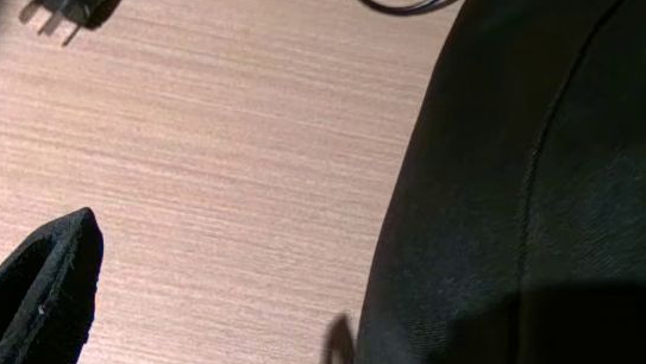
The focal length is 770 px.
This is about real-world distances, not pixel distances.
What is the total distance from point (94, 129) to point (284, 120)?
0.079m

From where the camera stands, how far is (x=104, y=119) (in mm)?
324

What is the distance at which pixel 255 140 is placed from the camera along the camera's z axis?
326 millimetres

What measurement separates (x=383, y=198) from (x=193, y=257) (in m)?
0.082

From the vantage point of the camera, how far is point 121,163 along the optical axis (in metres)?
0.316

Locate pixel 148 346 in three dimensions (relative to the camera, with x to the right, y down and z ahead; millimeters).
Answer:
(-65, 62, 284)

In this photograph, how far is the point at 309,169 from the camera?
0.323 meters

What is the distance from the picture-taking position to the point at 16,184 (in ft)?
1.011

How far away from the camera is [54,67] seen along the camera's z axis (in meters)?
0.333

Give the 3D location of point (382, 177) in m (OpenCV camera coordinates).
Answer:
(0.026, -0.001, 0.324)

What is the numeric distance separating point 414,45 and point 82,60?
0.476 feet

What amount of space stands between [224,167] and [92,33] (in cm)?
8.5

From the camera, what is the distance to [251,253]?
30.4cm

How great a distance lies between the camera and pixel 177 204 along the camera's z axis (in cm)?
31.0

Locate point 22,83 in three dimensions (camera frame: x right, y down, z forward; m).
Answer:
(-0.125, -0.040, 0.328)

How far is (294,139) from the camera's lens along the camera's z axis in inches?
12.91
